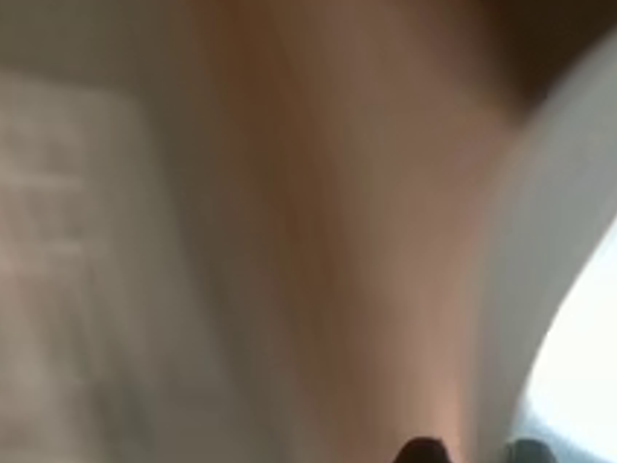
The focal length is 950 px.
Seen from the camera, the spot at pixel x=82, y=155 lies at a depth of 215 mm.
In the real scene, the spot at pixel x=82, y=155 and the spot at pixel x=280, y=158 are separated by 43 mm, point to point.
Judging by eye, the spot at pixel x=88, y=225 is 218 mm from the camera.
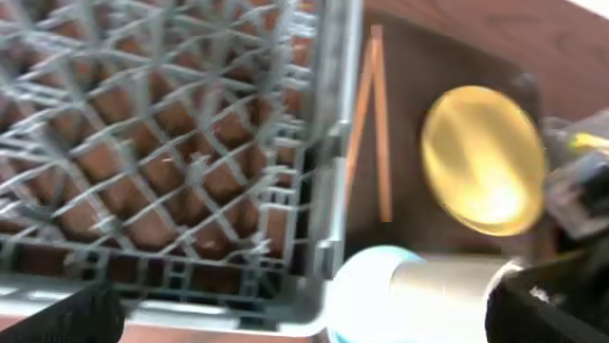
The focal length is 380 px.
Seen from the camera, the spot at pixel x=184, y=105 lies at a depth of 357 mm.
In the real scene, the spot at pixel x=113, y=309 and the dishwasher @ x=134, y=124 are separated by 274 mm, point to point.
Judging by eye, the spot at pixel x=113, y=309 is 96 mm from the camera.
